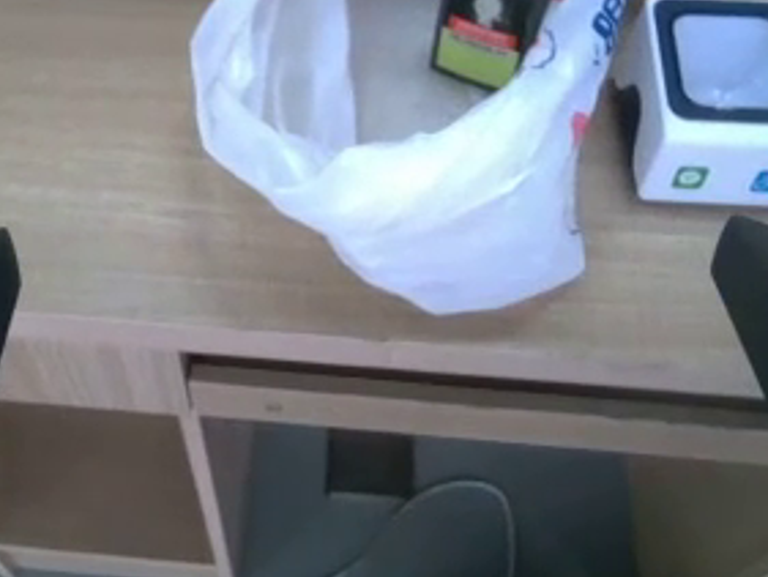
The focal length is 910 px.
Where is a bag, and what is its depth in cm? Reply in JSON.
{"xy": [416, 162], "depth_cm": 42.0}
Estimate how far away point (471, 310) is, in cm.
48.6
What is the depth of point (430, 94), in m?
0.575
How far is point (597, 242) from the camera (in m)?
0.520
